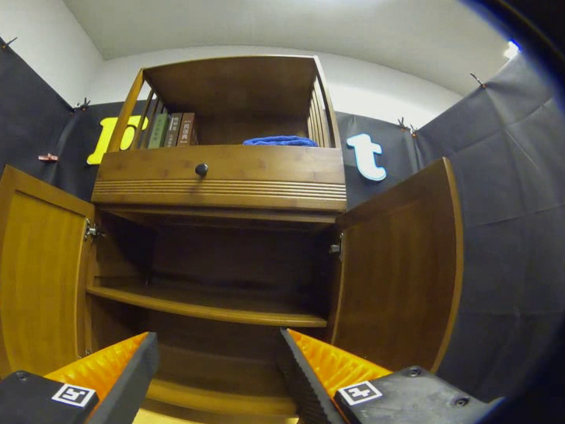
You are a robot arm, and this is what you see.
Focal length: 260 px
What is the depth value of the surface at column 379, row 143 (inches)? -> 50.3 inches.
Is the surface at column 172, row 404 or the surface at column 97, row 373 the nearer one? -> The surface at column 97, row 373 is closest.
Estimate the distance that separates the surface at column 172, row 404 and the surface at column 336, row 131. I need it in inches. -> Best guess: 35.5 inches.
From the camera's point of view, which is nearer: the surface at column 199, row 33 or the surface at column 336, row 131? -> Pretty sure it's the surface at column 336, row 131.
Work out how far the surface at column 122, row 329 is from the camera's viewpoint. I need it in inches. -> That's 21.8 inches.
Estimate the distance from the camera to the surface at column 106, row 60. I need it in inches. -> Looks like 67.4 inches.
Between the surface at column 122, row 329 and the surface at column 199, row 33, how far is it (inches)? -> Straight line: 102.8 inches.
